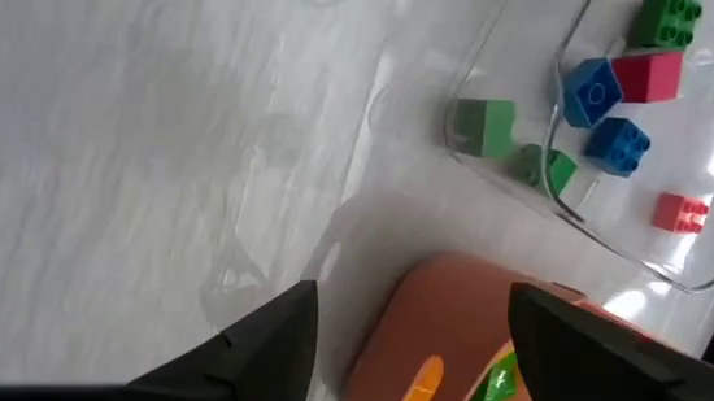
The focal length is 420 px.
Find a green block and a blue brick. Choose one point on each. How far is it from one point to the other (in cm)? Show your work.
Green block: at (483, 118), depth: about 24.4 cm
Blue brick: at (593, 92), depth: about 27.8 cm
Difference in the image plane: about 8.8 cm
Depth difference = 27.8 - 24.4 = 3.4 cm
Straight-line distance = sqrt(difference in the image plane^2 + depth difference^2) = sqrt(8.8^2 + 3.4^2) = 9.4 cm
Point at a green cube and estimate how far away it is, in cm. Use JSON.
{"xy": [526, 157], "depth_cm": 29.8}
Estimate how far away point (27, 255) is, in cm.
21.0
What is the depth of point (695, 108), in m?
0.342
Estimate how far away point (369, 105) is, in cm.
24.7
